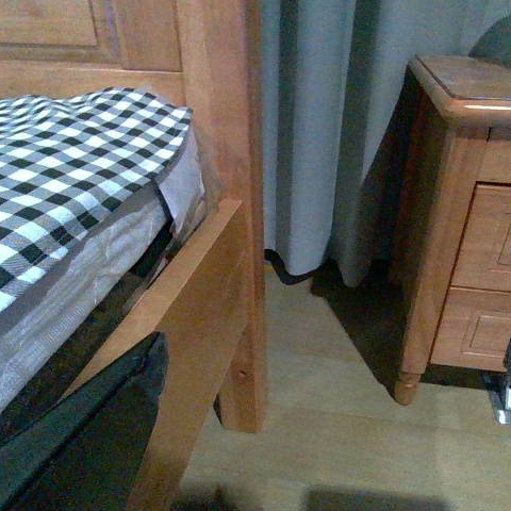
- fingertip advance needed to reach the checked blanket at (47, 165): 17.0 centimetres
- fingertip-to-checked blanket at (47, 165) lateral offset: left: 15.8 centimetres
